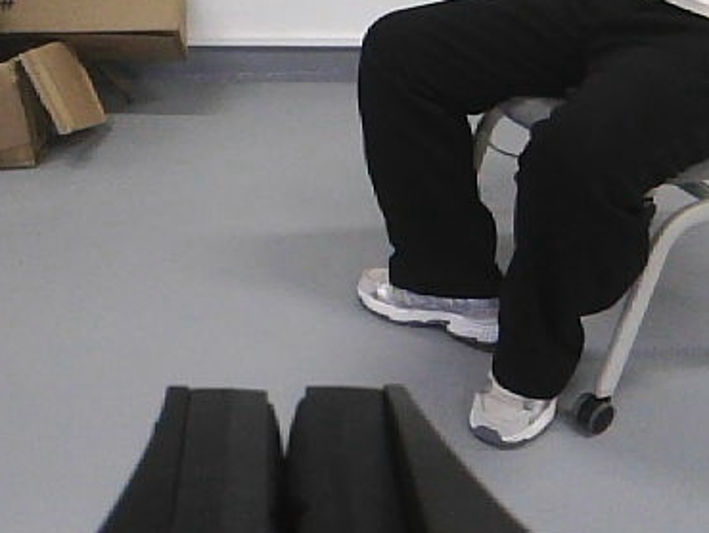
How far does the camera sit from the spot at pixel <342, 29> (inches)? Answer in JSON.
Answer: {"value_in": 100.8}
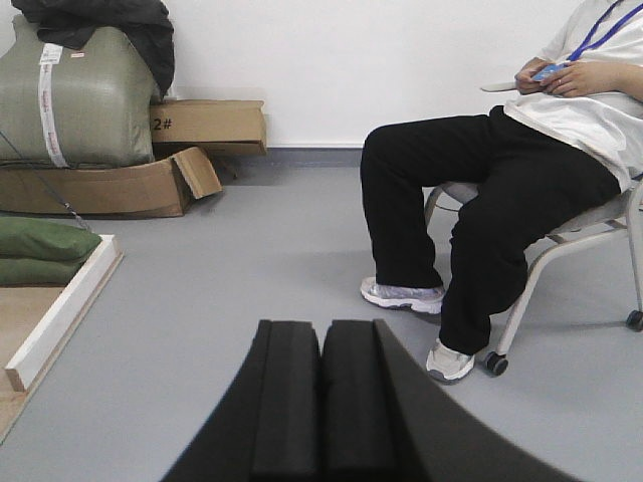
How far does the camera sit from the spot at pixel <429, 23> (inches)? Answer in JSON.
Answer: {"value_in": 85.6}
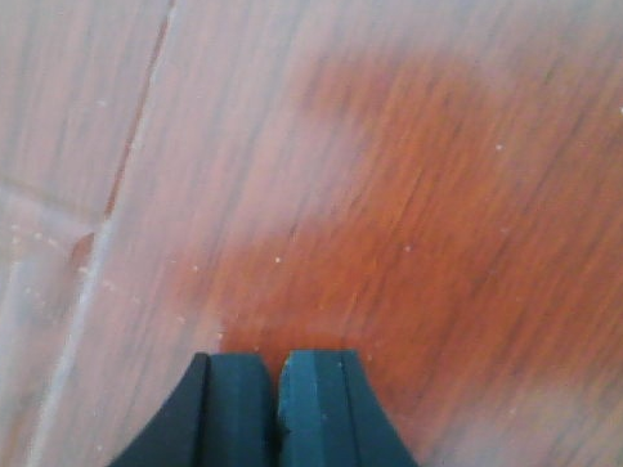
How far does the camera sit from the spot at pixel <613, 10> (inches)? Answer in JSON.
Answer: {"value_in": 3.9}
